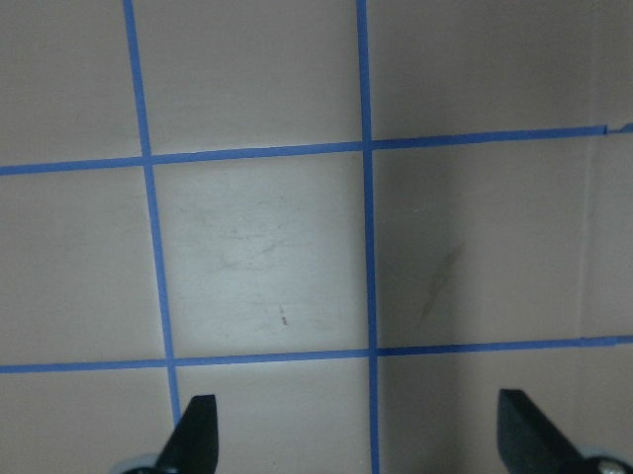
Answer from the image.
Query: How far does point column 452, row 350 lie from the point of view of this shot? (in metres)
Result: 0.537 m.
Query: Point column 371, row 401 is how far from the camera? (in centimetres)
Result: 55.0 cm.
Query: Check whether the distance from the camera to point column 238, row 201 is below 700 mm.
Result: Yes.
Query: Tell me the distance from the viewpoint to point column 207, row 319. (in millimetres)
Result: 534 mm.
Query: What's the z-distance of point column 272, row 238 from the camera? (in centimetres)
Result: 51.4 cm.
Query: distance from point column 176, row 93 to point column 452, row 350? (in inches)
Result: 16.6 in.
